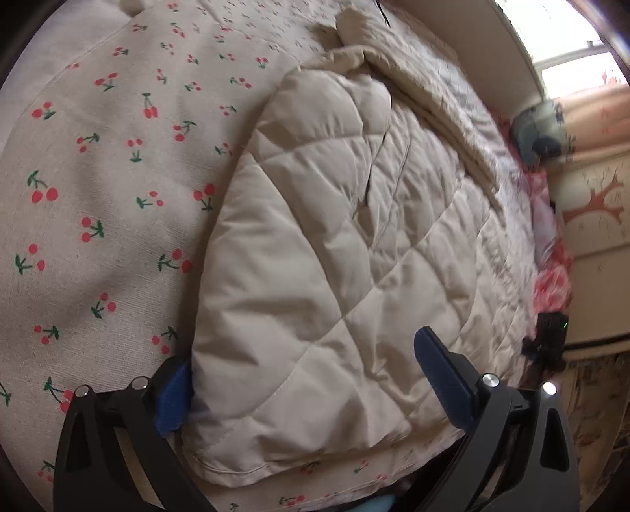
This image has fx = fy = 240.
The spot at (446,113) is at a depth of 26.6 cm.
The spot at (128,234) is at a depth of 7.4 cm.
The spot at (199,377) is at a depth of 8.0 cm.
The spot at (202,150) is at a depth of 10.1 cm.
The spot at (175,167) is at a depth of 8.9 cm.
